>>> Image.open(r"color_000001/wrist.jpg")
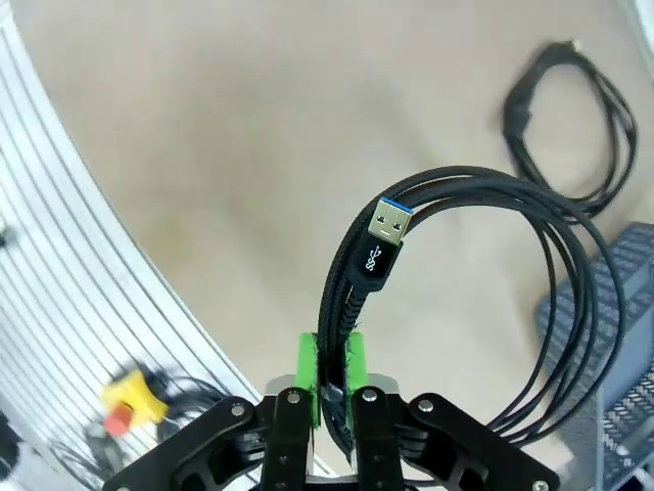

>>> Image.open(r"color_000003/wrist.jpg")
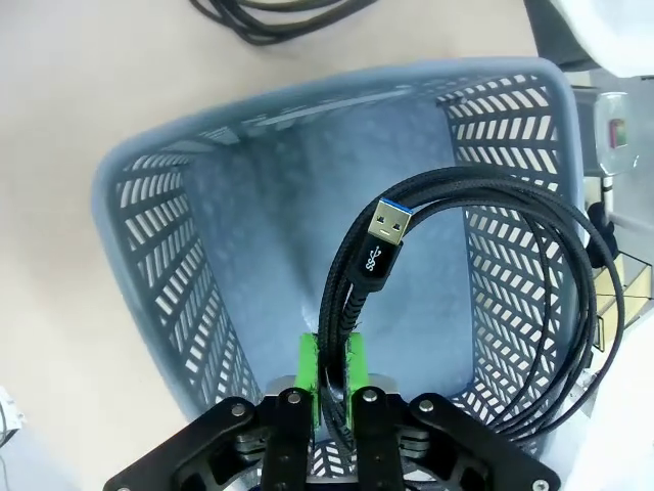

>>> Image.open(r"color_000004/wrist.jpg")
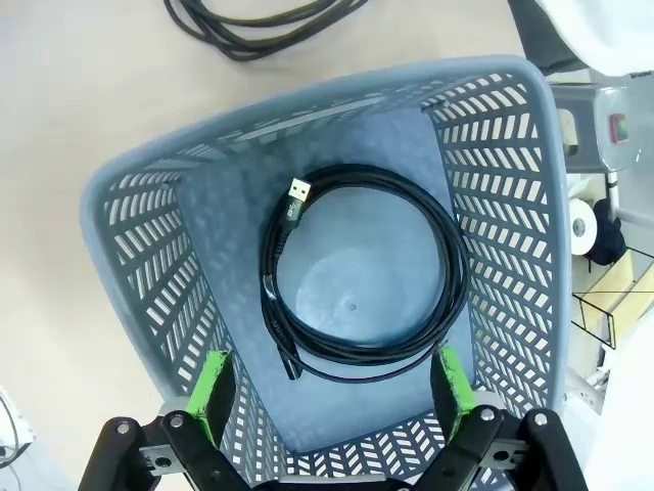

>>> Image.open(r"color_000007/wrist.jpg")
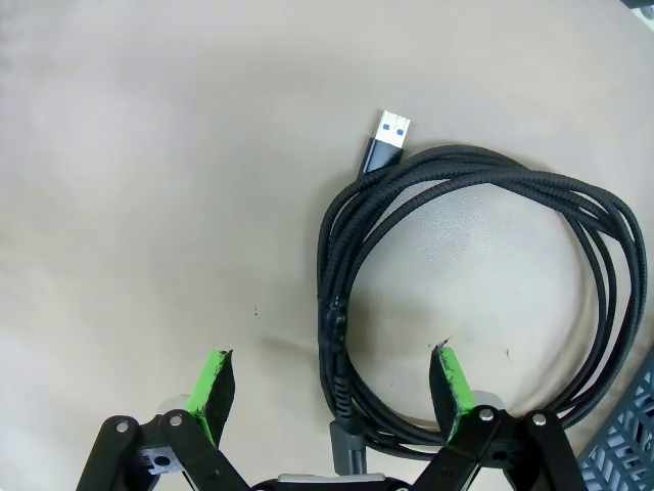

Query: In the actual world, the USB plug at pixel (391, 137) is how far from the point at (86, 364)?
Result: ~21 cm
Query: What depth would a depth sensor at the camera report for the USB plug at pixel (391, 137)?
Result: ~14 cm
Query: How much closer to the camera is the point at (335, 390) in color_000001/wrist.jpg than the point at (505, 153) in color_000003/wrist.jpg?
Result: 6 cm
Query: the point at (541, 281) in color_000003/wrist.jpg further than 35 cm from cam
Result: no
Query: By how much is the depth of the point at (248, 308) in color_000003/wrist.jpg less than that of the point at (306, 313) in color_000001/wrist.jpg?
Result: 5 cm
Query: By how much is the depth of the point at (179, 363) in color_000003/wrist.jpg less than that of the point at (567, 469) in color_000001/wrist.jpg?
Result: 29 cm
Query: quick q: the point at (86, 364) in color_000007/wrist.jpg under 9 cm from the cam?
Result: no
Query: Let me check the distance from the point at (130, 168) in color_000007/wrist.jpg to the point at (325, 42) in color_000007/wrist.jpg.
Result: ~10 cm
